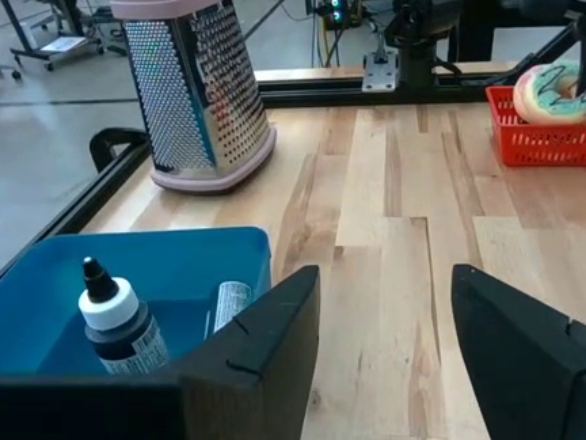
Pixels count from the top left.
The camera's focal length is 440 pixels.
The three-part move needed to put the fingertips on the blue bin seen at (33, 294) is 0.25 meters left, 0.12 meters down and 0.19 meters forward.
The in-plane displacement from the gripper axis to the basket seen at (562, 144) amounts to 0.22 meters right and 0.05 meters down.
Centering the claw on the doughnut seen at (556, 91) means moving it 0.21 meters right and 0.01 meters up.
